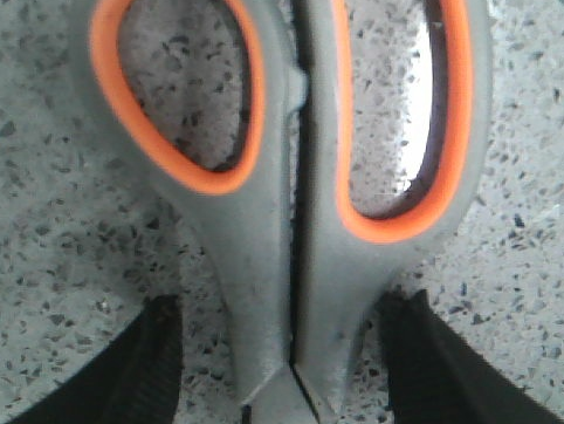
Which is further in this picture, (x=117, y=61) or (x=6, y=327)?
(x=6, y=327)

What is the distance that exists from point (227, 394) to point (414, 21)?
0.299ft

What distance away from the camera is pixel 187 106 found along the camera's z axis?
119 mm

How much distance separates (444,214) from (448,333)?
0.025 m

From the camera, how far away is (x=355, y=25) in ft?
0.375

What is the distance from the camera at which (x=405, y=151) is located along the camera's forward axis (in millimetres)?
120

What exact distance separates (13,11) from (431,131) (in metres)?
0.088

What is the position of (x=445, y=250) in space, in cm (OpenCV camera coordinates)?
(3.5, 0.8, 12.6)

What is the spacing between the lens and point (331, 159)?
0.113 meters

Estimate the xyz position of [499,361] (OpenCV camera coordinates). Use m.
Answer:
(0.048, 0.033, 0.131)

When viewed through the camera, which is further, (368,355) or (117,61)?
(368,355)

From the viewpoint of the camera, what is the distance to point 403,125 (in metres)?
0.119

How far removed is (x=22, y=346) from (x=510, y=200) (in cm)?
11.1

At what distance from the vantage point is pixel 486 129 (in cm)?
11.3

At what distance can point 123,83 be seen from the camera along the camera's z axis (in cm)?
11.0

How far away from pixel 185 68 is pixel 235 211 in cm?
3.1

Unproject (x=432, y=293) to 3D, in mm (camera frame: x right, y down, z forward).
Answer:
(33, 18, 128)

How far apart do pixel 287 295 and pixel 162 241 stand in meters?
0.030

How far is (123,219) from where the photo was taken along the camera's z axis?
12.5 centimetres

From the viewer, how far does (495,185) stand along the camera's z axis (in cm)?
12.2

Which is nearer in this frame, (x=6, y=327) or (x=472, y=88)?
(x=472, y=88)
